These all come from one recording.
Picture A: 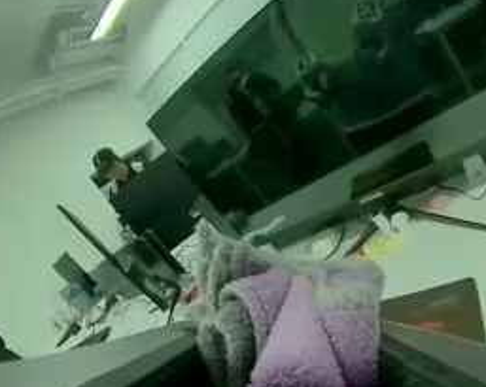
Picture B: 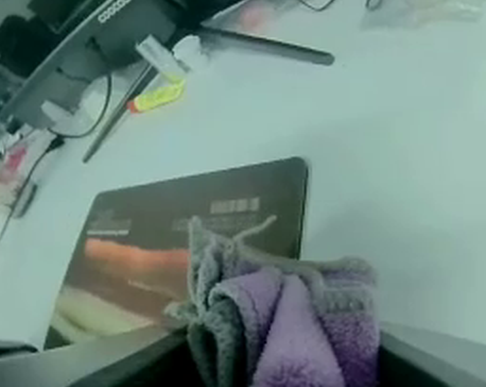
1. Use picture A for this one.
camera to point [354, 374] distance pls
0.2 ft from the camera.
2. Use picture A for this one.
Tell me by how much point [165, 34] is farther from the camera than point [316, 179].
About 9.0 ft further away.
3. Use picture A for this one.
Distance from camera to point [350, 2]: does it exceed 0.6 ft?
Yep
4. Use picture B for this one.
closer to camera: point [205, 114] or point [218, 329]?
Point [218, 329] is nearer the lens.
